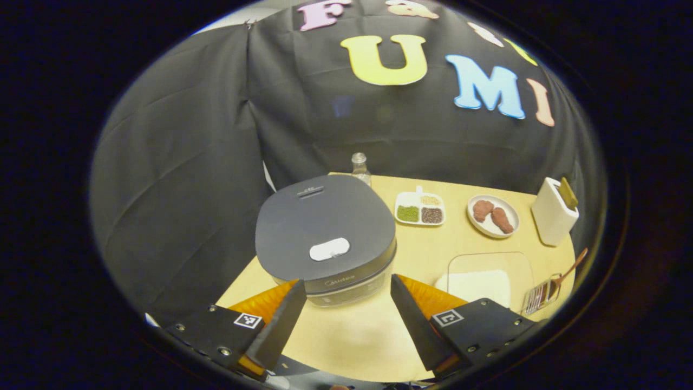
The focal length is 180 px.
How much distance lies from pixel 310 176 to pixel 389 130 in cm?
48.3

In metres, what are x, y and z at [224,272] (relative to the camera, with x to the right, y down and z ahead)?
(-0.683, 0.472, 0.706)

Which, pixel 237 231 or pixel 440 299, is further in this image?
pixel 237 231

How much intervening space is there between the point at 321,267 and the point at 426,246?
311 millimetres

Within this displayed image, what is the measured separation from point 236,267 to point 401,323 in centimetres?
93.6

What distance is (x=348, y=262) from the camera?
0.662 ft

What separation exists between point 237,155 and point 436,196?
898mm

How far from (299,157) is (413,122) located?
22.50 inches

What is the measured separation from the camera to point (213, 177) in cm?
62.2

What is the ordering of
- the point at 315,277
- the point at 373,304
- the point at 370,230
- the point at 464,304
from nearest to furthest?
the point at 464,304 < the point at 315,277 < the point at 370,230 < the point at 373,304

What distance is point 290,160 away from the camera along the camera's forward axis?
852 mm

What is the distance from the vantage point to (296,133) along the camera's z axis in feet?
2.45

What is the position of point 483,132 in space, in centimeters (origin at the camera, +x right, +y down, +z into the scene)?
(59.1, -32.4, 51.3)

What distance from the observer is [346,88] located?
22.25 inches

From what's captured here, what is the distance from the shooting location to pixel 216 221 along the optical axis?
66.7 centimetres

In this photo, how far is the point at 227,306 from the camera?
270 mm

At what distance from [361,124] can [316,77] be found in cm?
31.6

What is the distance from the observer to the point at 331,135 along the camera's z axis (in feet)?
2.37

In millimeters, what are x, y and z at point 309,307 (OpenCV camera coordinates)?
(-78, 262, 291)

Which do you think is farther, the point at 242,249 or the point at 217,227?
the point at 242,249

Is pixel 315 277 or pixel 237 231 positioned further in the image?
pixel 237 231

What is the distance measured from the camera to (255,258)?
429 mm

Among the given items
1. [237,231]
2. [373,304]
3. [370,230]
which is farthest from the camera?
[237,231]
